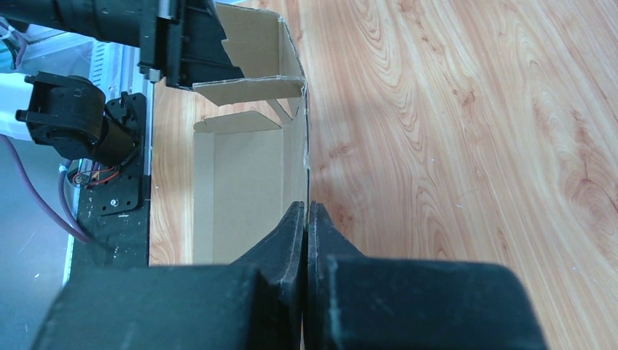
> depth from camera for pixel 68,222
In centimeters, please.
It's 46.2 centimeters away.
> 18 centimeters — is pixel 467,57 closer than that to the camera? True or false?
false
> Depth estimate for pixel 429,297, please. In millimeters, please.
About 32 millimeters.
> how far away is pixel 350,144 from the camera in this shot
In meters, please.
Roughly 0.421 meters from the viewpoint.
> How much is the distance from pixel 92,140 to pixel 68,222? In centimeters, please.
Looks like 16.2 centimeters.
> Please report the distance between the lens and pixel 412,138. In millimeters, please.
407 millimeters or so.
